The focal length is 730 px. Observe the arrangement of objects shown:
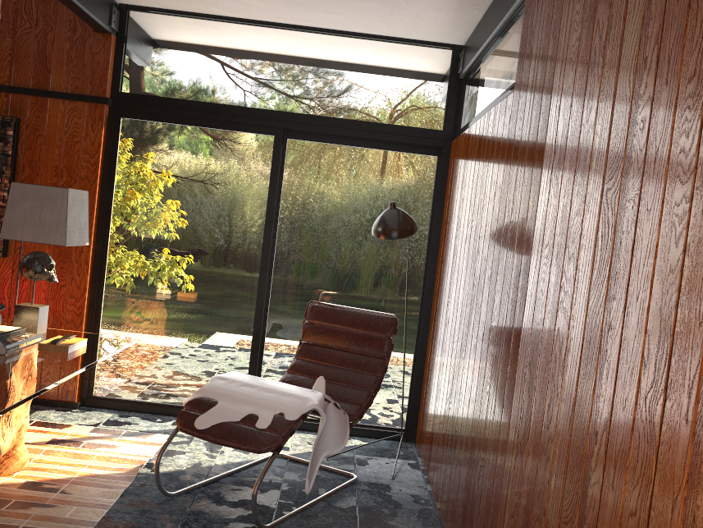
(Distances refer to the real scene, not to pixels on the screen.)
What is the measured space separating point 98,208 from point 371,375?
207 cm

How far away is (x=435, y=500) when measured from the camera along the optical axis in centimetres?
373

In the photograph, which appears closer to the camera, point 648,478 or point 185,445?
point 648,478

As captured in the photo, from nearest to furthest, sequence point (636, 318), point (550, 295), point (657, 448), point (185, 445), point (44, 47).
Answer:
point (657, 448), point (636, 318), point (550, 295), point (185, 445), point (44, 47)

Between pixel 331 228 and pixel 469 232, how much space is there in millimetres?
1324

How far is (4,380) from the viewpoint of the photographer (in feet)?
8.70

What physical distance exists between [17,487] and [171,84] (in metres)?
2.56

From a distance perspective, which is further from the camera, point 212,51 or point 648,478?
point 212,51

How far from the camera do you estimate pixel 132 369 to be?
4.71m

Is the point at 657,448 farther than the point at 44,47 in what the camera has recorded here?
No

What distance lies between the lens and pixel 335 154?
15.5 ft

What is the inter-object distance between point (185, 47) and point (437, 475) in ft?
9.88

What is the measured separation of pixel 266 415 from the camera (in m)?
3.24

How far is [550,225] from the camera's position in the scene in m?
2.22

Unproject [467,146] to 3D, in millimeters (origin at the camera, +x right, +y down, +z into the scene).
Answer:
(639, -648, 4011)

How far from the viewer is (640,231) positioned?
1539 mm

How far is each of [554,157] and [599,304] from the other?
0.68 meters

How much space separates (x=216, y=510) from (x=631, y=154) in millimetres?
2470

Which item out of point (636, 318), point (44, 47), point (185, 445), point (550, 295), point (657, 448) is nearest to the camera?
point (657, 448)

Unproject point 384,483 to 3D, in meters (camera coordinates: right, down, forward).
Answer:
(0.18, 1.18, 3.90)

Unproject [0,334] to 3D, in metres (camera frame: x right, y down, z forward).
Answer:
(-1.51, 0.30, 3.14)

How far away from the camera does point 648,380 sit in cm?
142

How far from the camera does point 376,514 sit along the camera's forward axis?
3455mm
